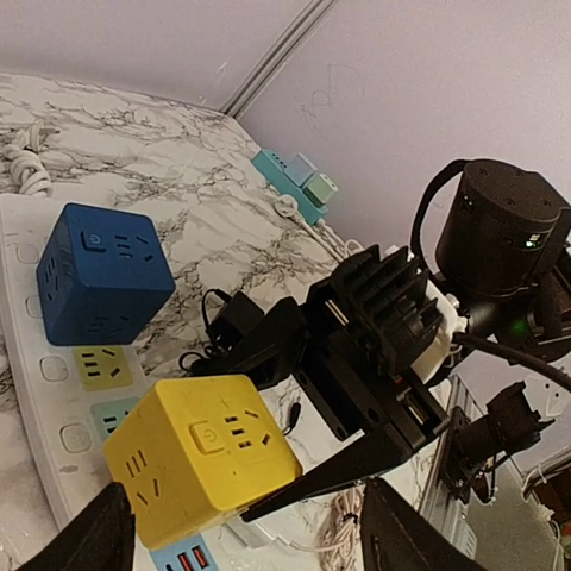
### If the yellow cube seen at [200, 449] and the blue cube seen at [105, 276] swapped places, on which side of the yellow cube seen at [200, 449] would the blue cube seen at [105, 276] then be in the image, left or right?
Right.

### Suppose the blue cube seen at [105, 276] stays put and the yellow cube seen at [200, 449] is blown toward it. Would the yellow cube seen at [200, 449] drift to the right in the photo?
No.

